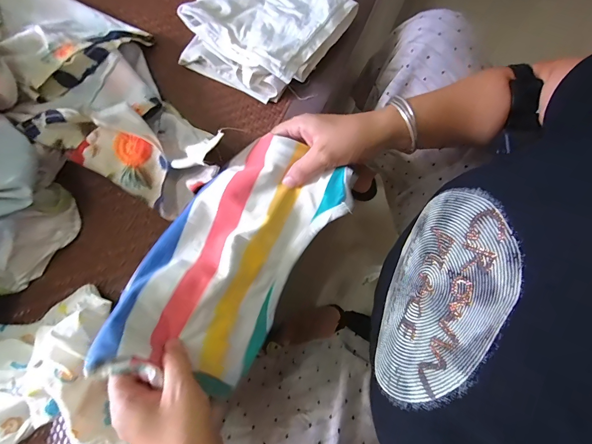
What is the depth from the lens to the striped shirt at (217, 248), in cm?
33.5
